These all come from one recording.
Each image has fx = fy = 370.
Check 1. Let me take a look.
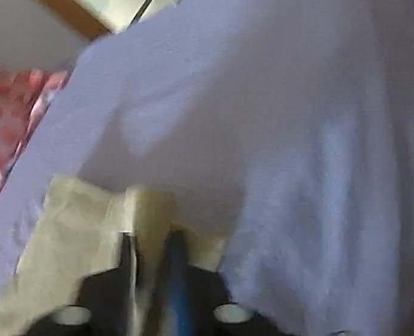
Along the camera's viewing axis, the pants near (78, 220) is 21.7 cm out.
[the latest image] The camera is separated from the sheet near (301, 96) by 15.6 cm.
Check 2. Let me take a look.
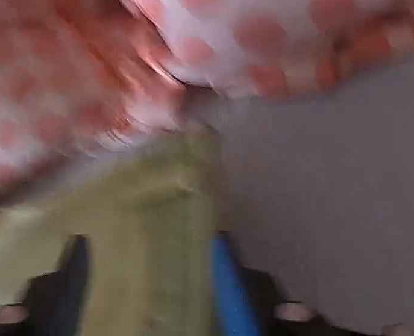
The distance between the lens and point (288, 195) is 18.4 cm.
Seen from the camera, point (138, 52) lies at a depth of 28.4 cm.
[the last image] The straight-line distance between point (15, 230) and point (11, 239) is 0.9 cm.
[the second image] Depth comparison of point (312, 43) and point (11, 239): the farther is point (11, 239).
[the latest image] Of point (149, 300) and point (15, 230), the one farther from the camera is point (15, 230).
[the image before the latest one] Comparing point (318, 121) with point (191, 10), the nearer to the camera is point (318, 121).
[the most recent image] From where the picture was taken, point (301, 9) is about 18.4 cm away.
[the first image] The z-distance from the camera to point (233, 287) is 13.1 cm.
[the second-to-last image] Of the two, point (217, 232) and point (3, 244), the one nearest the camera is point (217, 232).
